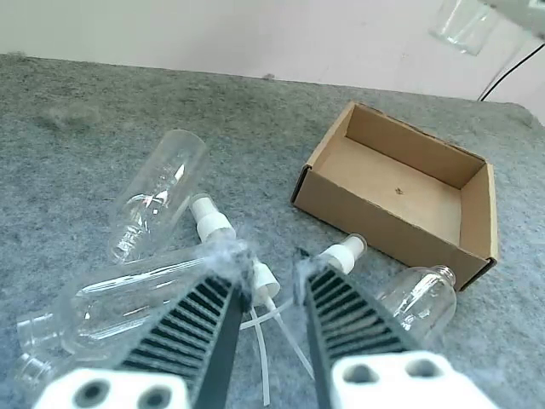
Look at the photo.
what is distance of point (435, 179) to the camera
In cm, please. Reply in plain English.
I'd estimate 41.5 cm.
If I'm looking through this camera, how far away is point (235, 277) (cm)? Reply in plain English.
That's 11.7 cm.
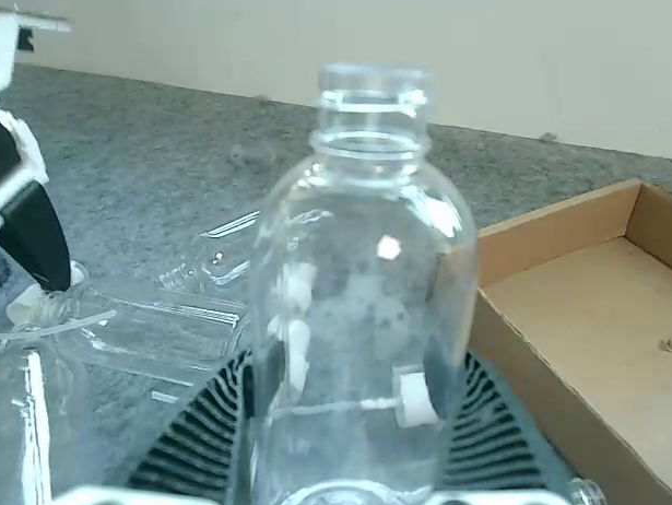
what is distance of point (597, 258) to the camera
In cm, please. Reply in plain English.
I'd estimate 30.6 cm.
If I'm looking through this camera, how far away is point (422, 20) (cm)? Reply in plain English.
That's 40.4 cm.
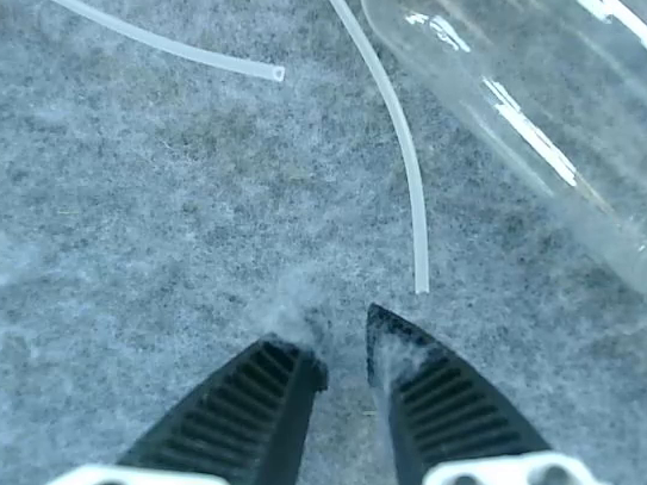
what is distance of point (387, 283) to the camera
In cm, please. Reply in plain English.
I'd estimate 13.1 cm.
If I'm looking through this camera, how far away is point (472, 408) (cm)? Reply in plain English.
That's 9.2 cm.
